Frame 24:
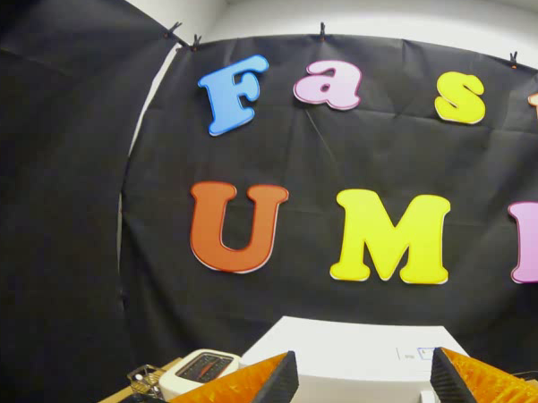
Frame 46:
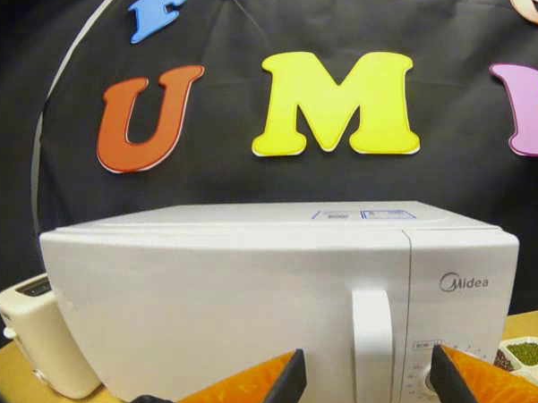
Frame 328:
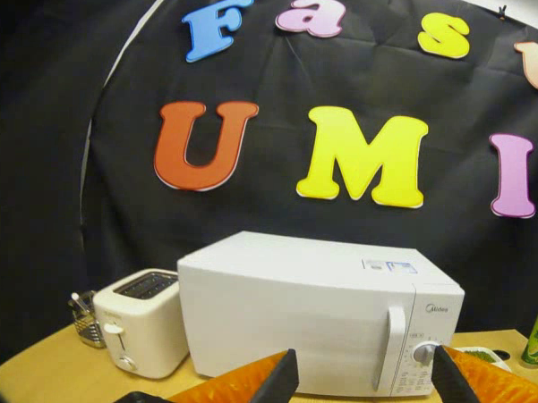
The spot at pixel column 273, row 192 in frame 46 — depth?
The distance between the lens and the spot at pixel column 273, row 192 in frame 46 is 57.3 centimeters.

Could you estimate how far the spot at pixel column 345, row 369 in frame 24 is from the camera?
Along the camera's viewing axis, the spot at pixel column 345, row 369 in frame 24 is 36.3 centimeters out.

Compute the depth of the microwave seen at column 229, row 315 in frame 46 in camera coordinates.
The microwave seen at column 229, row 315 in frame 46 sits 16.2 centimeters from the camera.

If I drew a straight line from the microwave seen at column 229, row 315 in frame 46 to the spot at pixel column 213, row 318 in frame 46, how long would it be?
The 3D distance between the microwave seen at column 229, row 315 in frame 46 and the spot at pixel column 213, row 318 in frame 46 comes to 1.2 centimeters.

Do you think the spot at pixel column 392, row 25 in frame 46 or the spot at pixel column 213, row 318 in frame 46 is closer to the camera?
Comparing the spot at pixel column 392, row 25 in frame 46 and the spot at pixel column 213, row 318 in frame 46, the smaller distance from the camera belongs to the spot at pixel column 213, row 318 in frame 46.

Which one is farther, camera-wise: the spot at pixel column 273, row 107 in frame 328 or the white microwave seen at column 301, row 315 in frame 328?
Between the white microwave seen at column 301, row 315 in frame 328 and the spot at pixel column 273, row 107 in frame 328, the one that lies farther from the camera is the spot at pixel column 273, row 107 in frame 328.

